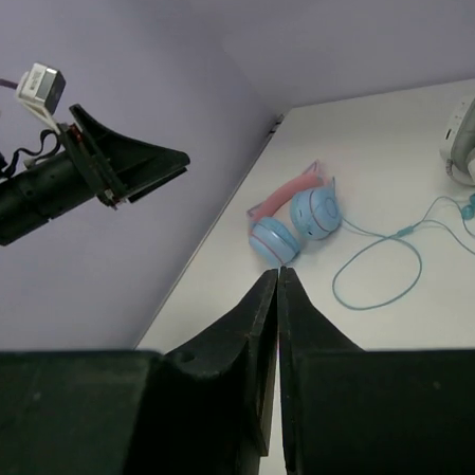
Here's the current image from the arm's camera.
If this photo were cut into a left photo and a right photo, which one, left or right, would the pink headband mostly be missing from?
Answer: left
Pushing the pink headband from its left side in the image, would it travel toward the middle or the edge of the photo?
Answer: the edge
